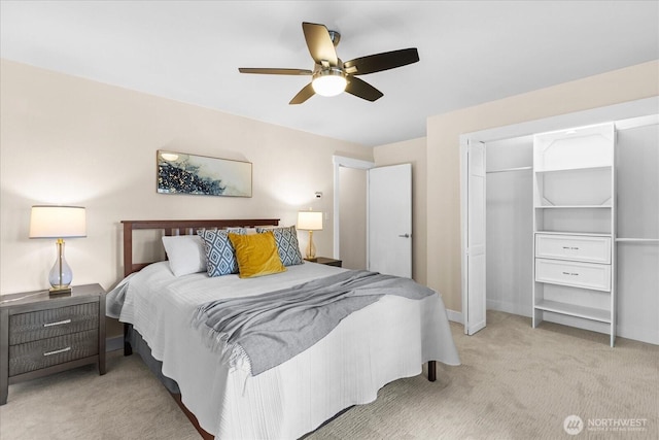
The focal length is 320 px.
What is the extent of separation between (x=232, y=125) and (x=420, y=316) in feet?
9.74

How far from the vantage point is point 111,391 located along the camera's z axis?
2314 mm

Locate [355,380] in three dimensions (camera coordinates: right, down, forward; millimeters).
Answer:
(150, 921, 1826)

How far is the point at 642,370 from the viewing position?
259 cm

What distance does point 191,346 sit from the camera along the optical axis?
1.67 metres

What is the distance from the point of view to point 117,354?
2.91 meters

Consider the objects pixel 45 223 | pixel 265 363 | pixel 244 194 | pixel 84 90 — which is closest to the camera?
pixel 265 363

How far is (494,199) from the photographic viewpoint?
4262mm

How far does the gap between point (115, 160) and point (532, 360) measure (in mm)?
4200

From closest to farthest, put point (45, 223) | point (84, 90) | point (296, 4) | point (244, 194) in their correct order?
point (296, 4)
point (45, 223)
point (84, 90)
point (244, 194)

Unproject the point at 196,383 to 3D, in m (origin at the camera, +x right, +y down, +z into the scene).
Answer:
(-0.66, 0.81, 1.57)

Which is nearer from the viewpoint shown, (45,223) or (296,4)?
(296,4)

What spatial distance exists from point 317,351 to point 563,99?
10.5ft

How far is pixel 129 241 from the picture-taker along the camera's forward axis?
2988mm

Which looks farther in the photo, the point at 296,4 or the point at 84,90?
the point at 84,90

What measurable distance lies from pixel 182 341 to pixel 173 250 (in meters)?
1.25

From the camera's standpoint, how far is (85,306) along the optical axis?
247cm

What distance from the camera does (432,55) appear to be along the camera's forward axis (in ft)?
7.96

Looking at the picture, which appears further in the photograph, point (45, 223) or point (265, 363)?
point (45, 223)

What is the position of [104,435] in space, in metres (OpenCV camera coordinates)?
(-1.31, 1.25, 1.85)

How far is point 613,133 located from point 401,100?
6.73ft

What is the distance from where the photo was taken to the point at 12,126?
2.53m

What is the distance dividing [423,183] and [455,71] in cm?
240
